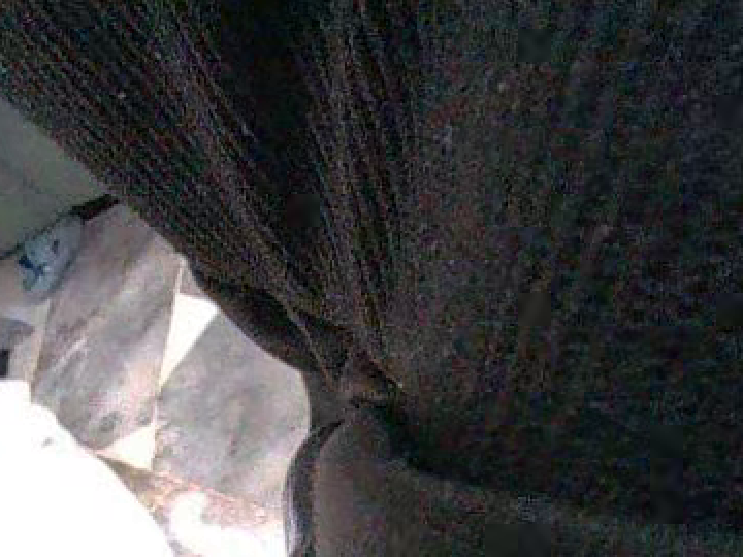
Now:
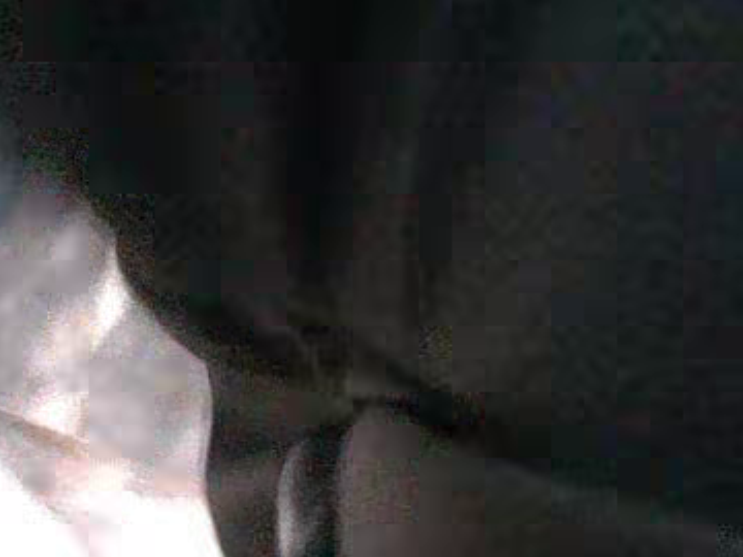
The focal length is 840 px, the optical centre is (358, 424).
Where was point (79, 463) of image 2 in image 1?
[156, 495]
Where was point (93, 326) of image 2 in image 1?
[162, 361]
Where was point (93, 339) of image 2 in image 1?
[162, 373]
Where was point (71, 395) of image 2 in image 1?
[144, 429]
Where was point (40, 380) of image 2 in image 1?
[112, 416]
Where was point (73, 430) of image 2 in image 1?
[147, 463]
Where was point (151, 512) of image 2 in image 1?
[228, 537]
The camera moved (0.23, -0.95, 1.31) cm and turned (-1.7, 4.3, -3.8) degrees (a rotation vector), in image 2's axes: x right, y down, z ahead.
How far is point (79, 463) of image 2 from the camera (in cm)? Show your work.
Match in image 1: (156, 495)
Lens distortion: small
With the camera's turn undone = (156, 495) rotated by (1.7, -4.3, 3.8) degrees = (85, 455)
Parallax in y = 455 - 463 = -8 px, too small to triangulate
Estimated depth ~ 98.9 cm
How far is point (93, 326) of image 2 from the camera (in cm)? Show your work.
Match in image 1: (162, 361)
Lens distortion: small
With the camera's turn undone = (162, 361) rotated by (1.7, -4.3, 3.8) degrees = (99, 319)
Parallax in y = 319 - 326 = -7 px, too small to triangulate
Estimated depth ~ 104.5 cm
